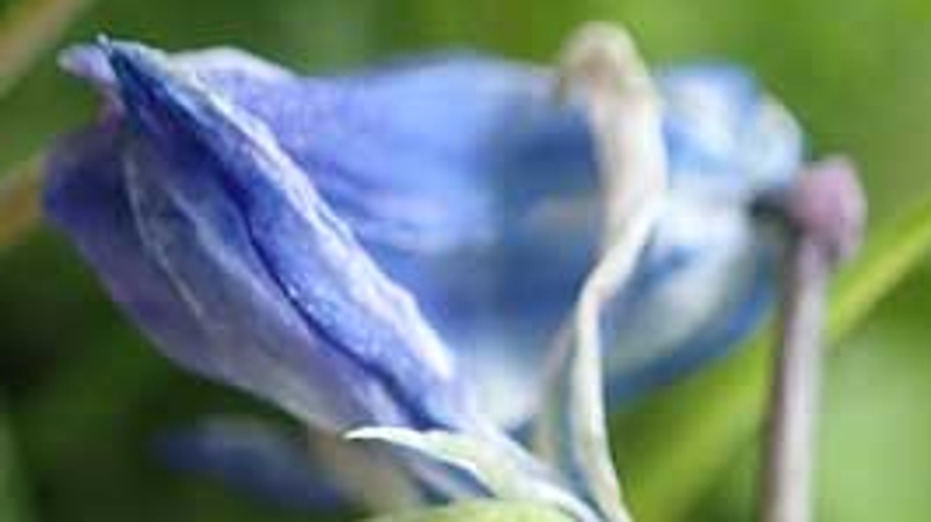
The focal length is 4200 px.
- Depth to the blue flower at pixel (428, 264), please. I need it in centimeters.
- 8.4 centimeters.
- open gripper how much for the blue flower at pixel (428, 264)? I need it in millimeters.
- Looks like 8 millimeters.
